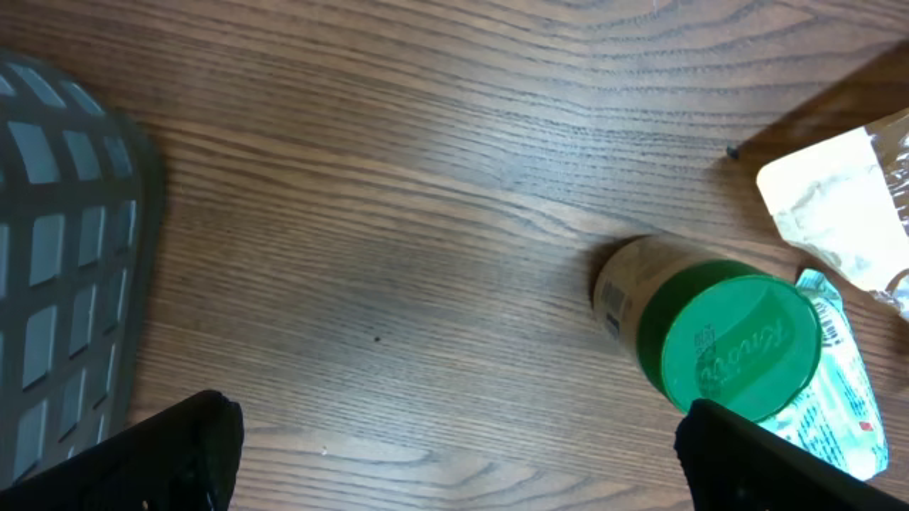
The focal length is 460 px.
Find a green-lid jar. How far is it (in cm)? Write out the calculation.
Pixel: (715, 324)
Endpoints: (676, 405), (731, 261)
Span in pixels = sqrt((731 - 676)^2 + (405 - 261)^2) = 154 px
Real span: about 6.2 cm
Distance = focal length * real span / span in pixels = 460 * 6.2 / 154 = 18.5 cm
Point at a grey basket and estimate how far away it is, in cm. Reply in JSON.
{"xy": [80, 163], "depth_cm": 15.8}
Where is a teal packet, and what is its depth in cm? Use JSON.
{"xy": [828, 423], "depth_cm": 25.1}
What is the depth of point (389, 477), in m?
0.280
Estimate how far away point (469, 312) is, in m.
0.260
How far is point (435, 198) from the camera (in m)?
0.245
